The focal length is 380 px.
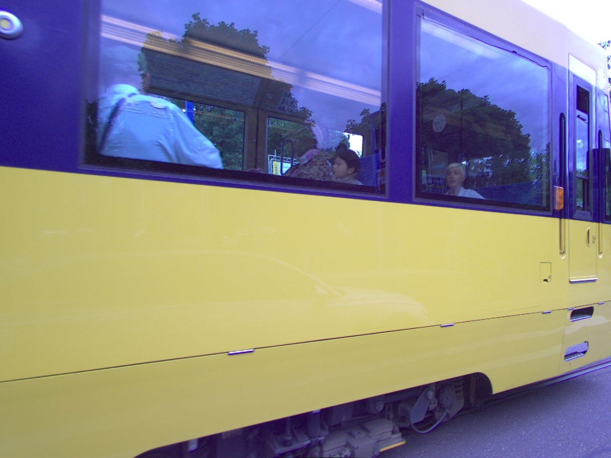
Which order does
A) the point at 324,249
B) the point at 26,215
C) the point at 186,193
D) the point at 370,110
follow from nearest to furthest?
the point at 26,215 < the point at 186,193 < the point at 324,249 < the point at 370,110

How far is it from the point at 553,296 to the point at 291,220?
2.38 meters

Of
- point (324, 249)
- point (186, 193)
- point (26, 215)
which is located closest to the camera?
point (26, 215)

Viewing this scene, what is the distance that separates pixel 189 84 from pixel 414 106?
118 cm

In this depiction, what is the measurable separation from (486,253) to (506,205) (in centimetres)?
88

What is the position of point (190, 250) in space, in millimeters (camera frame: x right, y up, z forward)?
(-458, -81, 1528)

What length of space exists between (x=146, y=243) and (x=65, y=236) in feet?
0.83

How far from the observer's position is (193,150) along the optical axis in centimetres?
169

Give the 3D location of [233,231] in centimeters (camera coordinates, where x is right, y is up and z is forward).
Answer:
(-33, -1, 174)

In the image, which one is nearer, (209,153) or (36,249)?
(36,249)

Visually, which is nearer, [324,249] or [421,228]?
[324,249]

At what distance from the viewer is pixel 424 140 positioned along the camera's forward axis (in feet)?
7.11

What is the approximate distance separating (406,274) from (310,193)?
0.79 metres

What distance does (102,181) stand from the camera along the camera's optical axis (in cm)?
152

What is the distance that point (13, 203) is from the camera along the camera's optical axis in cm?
121

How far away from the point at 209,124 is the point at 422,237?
4.50 feet

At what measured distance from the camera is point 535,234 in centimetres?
281

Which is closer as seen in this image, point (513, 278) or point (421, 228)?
point (421, 228)

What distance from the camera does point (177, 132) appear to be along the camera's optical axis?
5.27 feet

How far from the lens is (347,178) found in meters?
2.24

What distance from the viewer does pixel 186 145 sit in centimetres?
160

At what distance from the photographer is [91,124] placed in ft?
4.77

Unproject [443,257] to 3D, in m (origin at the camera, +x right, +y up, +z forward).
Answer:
(0.88, -0.18, 2.34)
